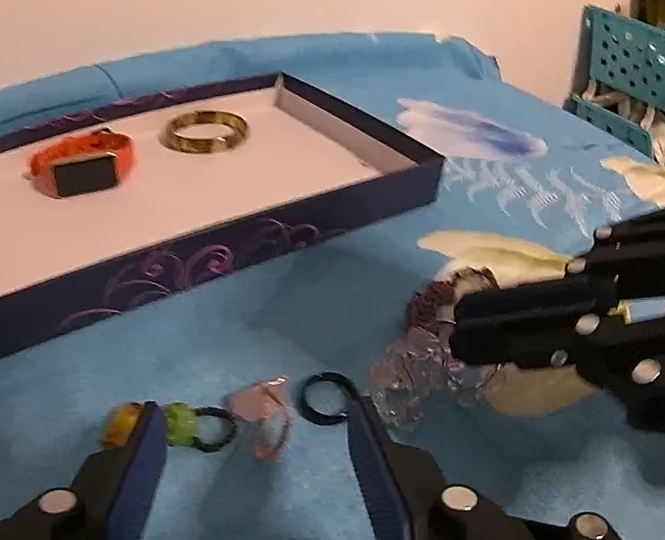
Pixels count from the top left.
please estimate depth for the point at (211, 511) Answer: approx. 5.1 in
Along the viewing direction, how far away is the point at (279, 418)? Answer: approx. 6.3 in
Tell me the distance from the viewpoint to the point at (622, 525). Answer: approx. 5.3 in
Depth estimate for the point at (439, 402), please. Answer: approx. 6.9 in
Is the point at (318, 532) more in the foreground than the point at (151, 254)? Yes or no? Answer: yes
